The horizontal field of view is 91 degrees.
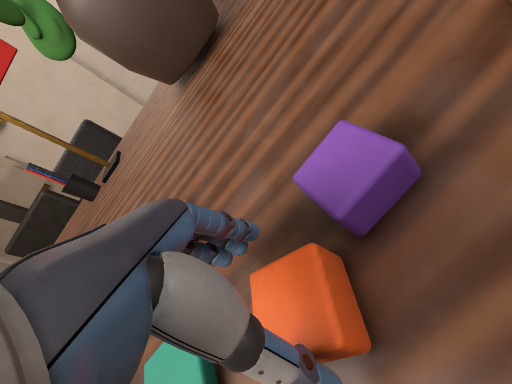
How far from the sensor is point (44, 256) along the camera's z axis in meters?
0.061

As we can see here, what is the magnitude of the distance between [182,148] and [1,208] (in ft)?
6.923

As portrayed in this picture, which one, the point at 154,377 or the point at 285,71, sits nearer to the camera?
the point at 154,377

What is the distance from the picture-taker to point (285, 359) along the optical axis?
90mm

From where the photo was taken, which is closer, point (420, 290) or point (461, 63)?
point (420, 290)

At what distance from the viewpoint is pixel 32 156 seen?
2997 millimetres

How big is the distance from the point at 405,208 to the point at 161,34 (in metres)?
0.617

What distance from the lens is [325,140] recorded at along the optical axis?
0.157m

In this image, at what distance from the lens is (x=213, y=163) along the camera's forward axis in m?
0.337

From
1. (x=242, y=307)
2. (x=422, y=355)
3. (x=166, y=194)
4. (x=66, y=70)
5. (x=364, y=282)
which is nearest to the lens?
(x=242, y=307)

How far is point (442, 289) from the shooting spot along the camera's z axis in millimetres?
111

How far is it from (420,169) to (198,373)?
19.1 centimetres

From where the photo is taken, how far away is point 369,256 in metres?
0.140

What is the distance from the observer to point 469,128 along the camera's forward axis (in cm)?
13.2

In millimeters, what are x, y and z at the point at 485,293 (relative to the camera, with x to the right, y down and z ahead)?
(92, 41, 101)

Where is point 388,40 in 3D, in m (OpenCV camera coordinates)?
(0.106, -0.122, 0.202)

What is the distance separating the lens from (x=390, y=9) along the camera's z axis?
217 millimetres

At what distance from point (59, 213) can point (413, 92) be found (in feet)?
7.540

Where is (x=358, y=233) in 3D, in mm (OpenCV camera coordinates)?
(57, 23, 141)

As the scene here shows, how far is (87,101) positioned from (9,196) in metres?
1.492

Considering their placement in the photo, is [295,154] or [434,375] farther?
[295,154]

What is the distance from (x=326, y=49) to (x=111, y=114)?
3.464m

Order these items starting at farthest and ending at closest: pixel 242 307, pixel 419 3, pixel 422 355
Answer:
pixel 419 3 > pixel 422 355 > pixel 242 307
